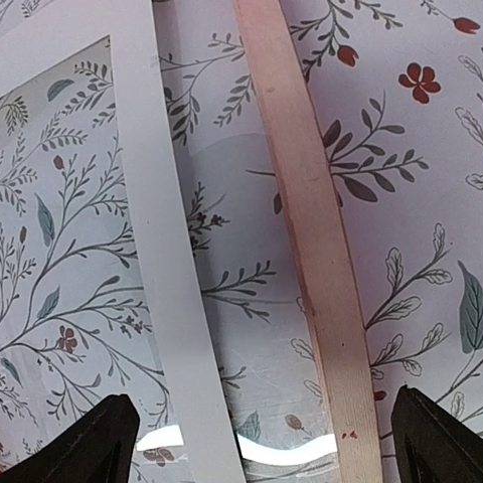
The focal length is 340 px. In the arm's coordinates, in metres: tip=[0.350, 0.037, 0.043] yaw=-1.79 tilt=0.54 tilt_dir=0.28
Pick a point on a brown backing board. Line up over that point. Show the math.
Brown backing board: at (310, 205)
Going straight down, the gripper lands at: (287, 374)
Error right in the image ≈ 0.012 m
Error up in the image ≈ 0.064 m
Image right, in the arm's axes = (cos(yaw), sin(yaw)) = (cos(-1.79), sin(-1.79)) = (-0.217, -0.976)
Image up, in the arm's axes = (-sin(yaw), cos(yaw)) = (0.976, -0.217)
Move = error right × image right + error up × image up = 0.012 × (-0.217, -0.976) + 0.064 × (0.976, -0.217) = (0.060, -0.026) m
New position = tip + move = (0.350, 0.037) + (0.060, -0.026) = (0.410, 0.011) m
Length of the move = √(0.060² + (-0.026)²) = 0.065 m
Lined up already (within 0.02 m)? 0.065 ≥ 0.02, so no
